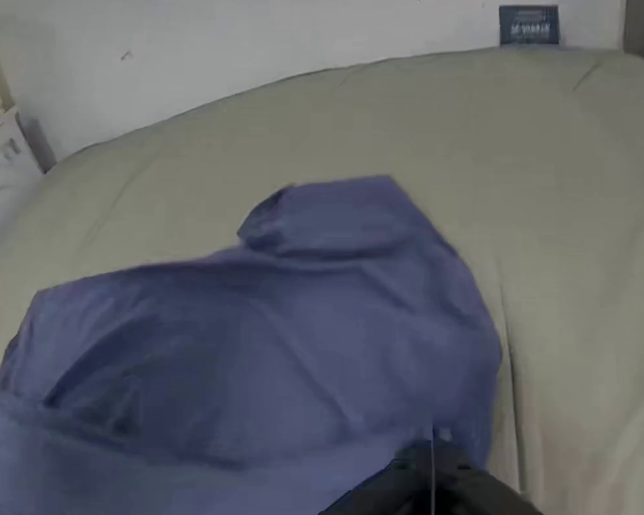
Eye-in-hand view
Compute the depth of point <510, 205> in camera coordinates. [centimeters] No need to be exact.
about 32cm
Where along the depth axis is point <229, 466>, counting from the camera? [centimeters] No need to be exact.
about 20cm
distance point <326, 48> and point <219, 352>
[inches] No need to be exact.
about 39in
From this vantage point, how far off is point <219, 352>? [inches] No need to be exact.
about 10in
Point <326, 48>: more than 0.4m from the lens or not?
yes
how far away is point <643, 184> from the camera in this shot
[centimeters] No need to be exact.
about 28cm
